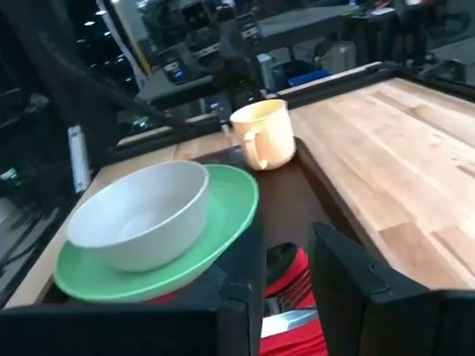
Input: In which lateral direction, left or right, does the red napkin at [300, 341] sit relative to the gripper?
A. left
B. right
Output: B. right
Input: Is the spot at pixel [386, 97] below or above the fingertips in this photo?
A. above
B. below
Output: A. above
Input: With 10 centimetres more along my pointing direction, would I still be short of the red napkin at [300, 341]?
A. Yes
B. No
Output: B. No
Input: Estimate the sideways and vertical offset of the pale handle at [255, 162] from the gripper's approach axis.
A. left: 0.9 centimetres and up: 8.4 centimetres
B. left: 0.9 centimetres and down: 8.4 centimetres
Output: B. left: 0.9 centimetres and down: 8.4 centimetres
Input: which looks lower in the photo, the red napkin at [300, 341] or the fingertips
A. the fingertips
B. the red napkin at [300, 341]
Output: B. the red napkin at [300, 341]
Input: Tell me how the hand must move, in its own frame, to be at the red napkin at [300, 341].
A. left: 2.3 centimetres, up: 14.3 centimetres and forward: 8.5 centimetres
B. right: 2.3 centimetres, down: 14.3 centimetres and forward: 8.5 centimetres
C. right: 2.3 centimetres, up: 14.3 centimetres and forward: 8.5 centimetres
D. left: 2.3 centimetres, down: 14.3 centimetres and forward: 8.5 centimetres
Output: B. right: 2.3 centimetres, down: 14.3 centimetres and forward: 8.5 centimetres
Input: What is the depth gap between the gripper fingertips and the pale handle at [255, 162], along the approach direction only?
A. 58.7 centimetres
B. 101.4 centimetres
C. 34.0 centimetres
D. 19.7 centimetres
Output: C. 34.0 centimetres
